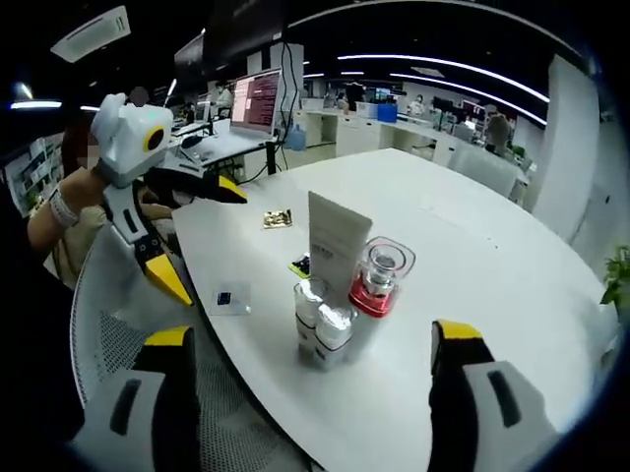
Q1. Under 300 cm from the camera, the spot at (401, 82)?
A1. nope

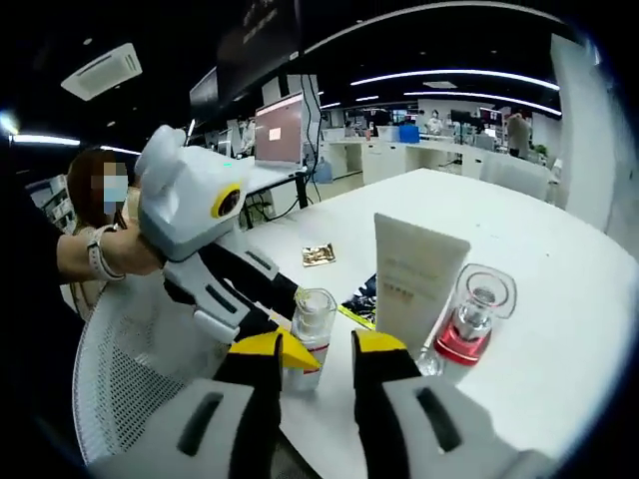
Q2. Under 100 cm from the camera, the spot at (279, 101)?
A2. yep

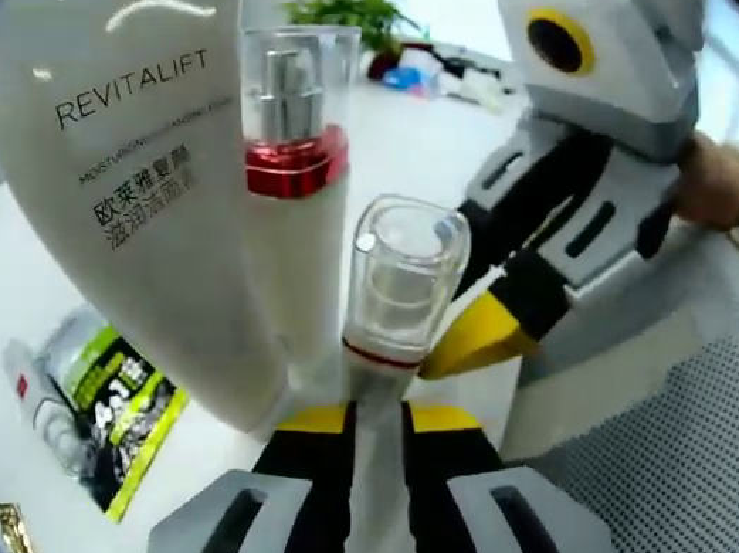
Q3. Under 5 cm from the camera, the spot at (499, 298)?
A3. nope

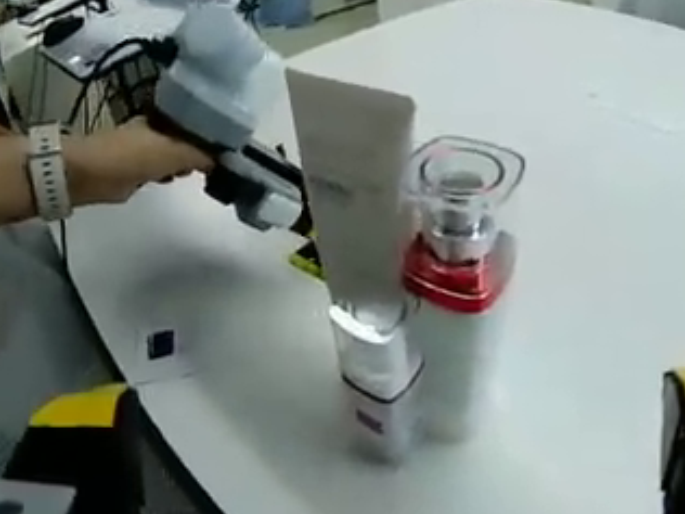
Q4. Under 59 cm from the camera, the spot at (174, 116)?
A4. yep

